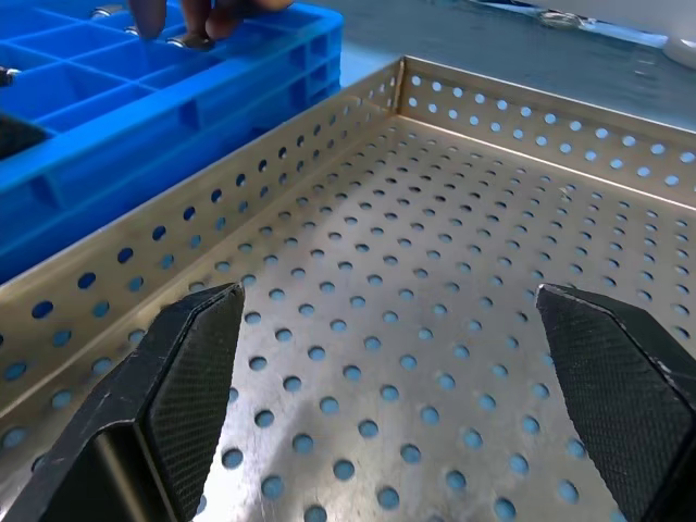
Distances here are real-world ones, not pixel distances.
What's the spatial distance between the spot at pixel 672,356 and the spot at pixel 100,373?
About 161 millimeters
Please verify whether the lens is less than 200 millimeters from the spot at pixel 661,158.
No
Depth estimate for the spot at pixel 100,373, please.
About 148 millimeters
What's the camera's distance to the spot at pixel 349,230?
About 212 millimeters
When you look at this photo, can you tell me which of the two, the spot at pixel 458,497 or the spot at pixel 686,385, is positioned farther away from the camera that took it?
The spot at pixel 458,497
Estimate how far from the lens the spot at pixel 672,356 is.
About 65 millimeters
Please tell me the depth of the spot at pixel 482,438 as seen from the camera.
About 140 millimeters
